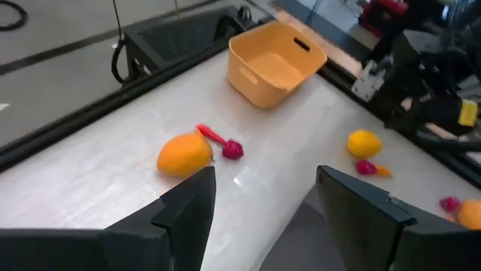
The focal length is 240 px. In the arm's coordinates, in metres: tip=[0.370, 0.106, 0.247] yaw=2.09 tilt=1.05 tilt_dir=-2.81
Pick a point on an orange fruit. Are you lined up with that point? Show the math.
Orange fruit: at (184, 153)
Where the gripper would land if lowered straight down: below the image
Offset right in the image ≈ -0.030 m
Offset up in the image ≈ 0.135 m
Image right, in the arm's axes = (cos(yaw), sin(yaw)) = (cos(2.09), sin(2.09)) = (-0.496, 0.868)
Image up, in the arm's axes = (-sin(yaw), cos(yaw)) = (-0.868, -0.496)
Move = offset right × image right + offset up × image up = -0.030 × (-0.496, 0.868) + 0.135 × (-0.868, -0.496) = (-0.102, -0.093) m
Goal = tip + move = (0.370, 0.106) + (-0.102, -0.093) = (0.268, 0.013) m
Distance to move = √((-0.102)² + (-0.093)²) = 0.138 m
Lined up (within 0.02 m)? 0.138 ≥ 0.02, so no
